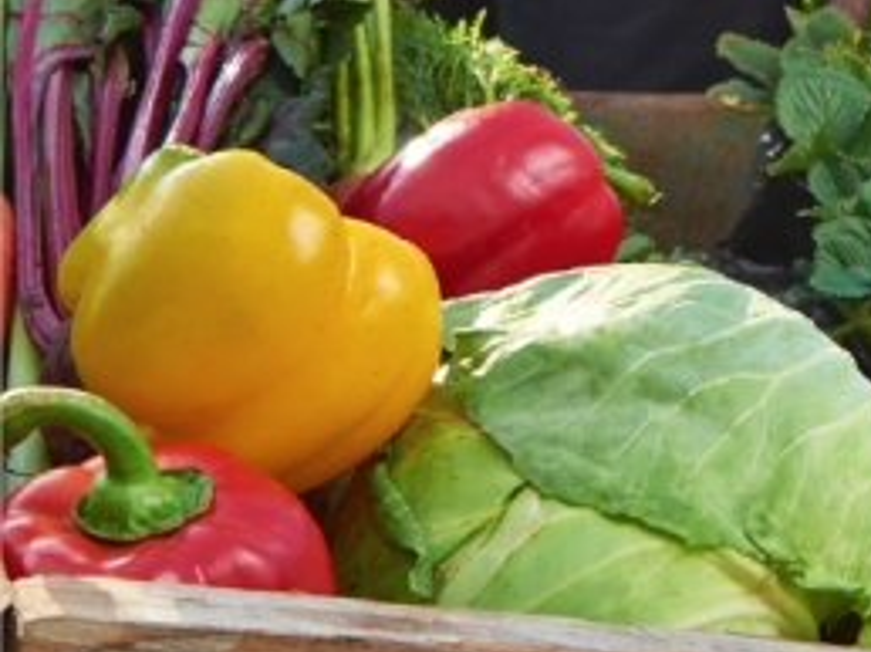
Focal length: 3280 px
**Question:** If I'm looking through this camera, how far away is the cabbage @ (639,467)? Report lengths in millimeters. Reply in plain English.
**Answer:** In this image, the depth of the cabbage @ (639,467) is roughly 1051 mm.

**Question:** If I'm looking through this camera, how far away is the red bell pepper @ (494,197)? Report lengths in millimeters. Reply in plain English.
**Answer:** In this image, the depth of the red bell pepper @ (494,197) is roughly 1229 mm.

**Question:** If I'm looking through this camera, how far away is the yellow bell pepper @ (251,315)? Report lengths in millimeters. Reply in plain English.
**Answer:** In this image, the depth of the yellow bell pepper @ (251,315) is roughly 1064 mm.

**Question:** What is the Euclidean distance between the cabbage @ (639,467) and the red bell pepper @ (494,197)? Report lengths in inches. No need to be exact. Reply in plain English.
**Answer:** The cabbage @ (639,467) and the red bell pepper @ (494,197) are 8 in apart.

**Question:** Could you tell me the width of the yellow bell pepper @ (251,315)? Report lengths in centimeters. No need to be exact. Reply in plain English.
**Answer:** The true width of the yellow bell pepper @ (251,315) is 9 cm.

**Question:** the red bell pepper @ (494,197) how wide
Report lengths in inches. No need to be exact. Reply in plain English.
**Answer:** The true width of the red bell pepper @ (494,197) is 3 in.

